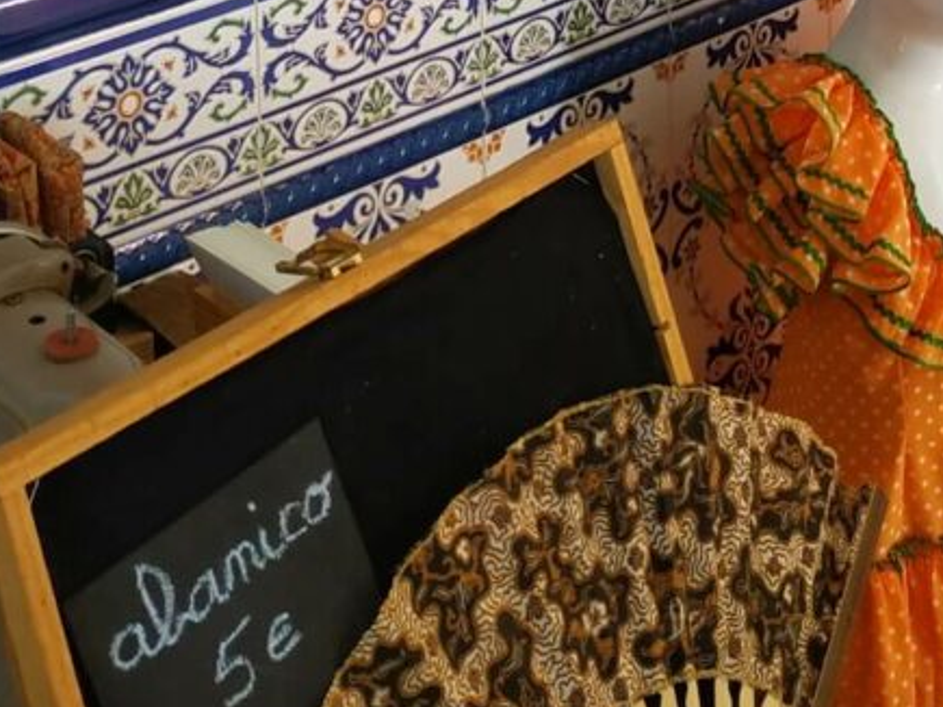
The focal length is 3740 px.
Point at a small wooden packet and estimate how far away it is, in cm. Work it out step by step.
Pixel: (50, 174)
Opposite edges: (9, 109), (85, 237)
Size in the image = √((85 − 9)² + (237 − 109)²) = 149 px
True size ≈ 8.0 cm
Distance = focal length × true size / size in the image = 3740 × 8.0 / 149 = 200.8 cm
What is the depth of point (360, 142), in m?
2.288
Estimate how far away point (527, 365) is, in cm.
178.7
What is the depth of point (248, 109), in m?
2.208
